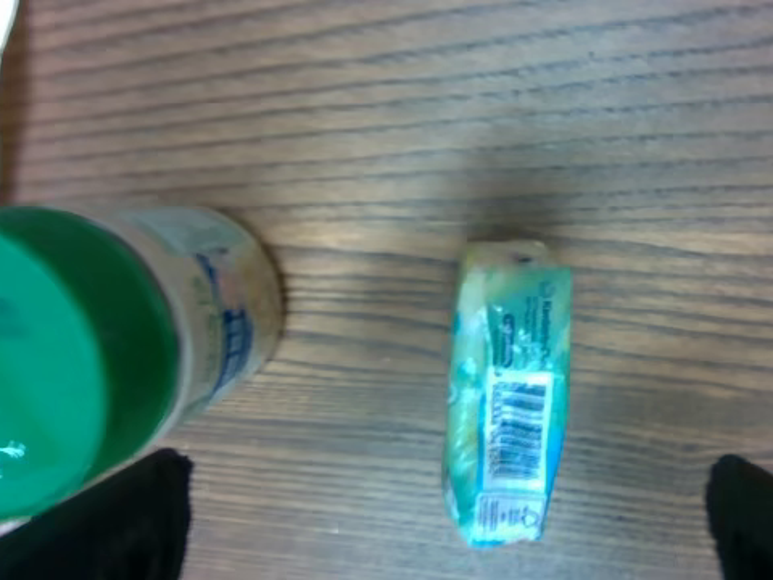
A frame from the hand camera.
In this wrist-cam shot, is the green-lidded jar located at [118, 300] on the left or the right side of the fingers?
Left!
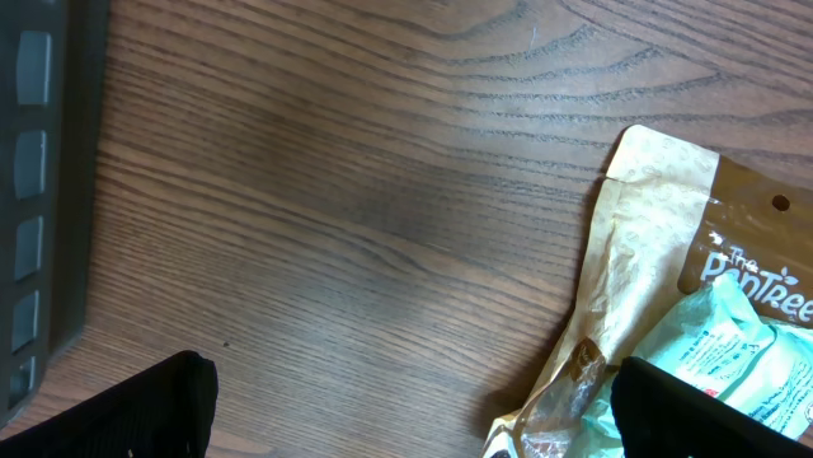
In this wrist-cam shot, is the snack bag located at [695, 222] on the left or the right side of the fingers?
Right!
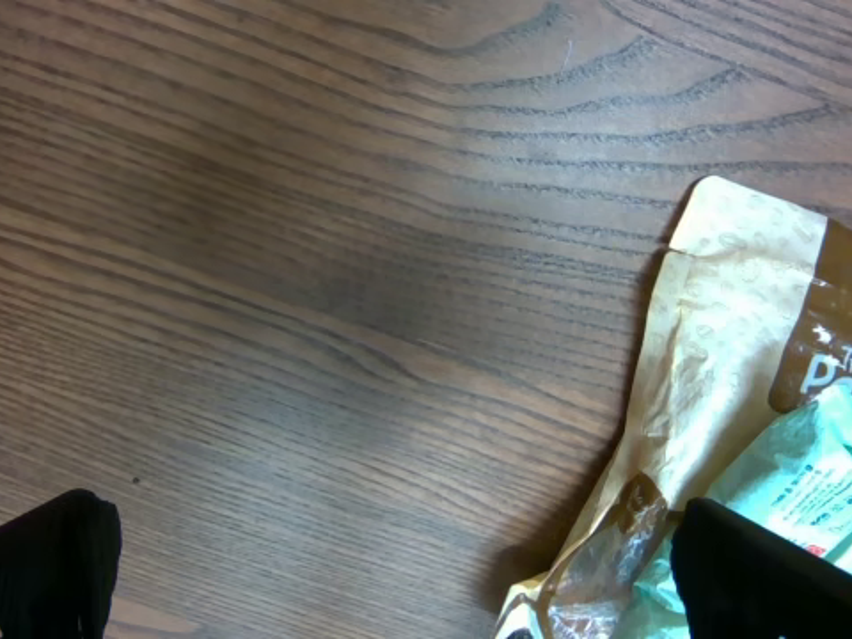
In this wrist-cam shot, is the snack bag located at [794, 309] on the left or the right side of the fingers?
Right!
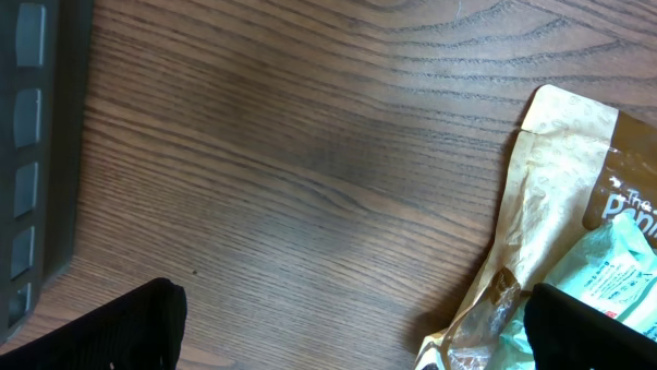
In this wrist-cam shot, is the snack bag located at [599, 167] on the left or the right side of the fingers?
Right!
